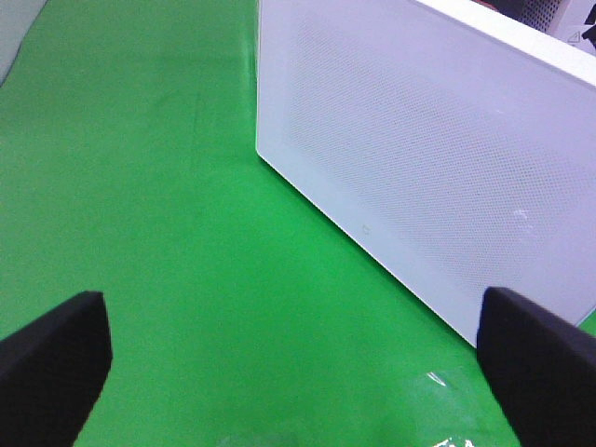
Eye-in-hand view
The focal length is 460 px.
How distant is the spot at pixel (x=412, y=301) from the door located at (x=438, y=158), in millimeters? Roughly is fine. Tell me briefly.
Answer: It's about 167 mm.
What's nearer the camera in this picture, the spot at pixel (x=303, y=100) or the door located at (x=438, y=158)? Tell me briefly.
Answer: That would be the door located at (x=438, y=158).
The spot at pixel (x=402, y=284) and the spot at pixel (x=207, y=108): which one is nearer to the camera? Tell me briefly.
Answer: The spot at pixel (x=402, y=284) is in front.
What's the camera's distance to the spot at pixel (x=250, y=169), in millimeters? Roughly is fine. Tell me briefly.
Answer: Roughly 542 mm from the viewpoint.
